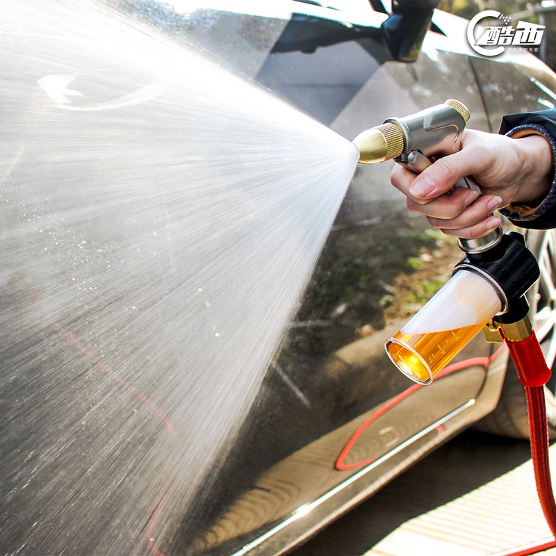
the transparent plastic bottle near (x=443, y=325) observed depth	69.6 cm
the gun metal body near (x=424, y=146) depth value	70.2 cm
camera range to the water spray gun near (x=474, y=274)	72.3 cm
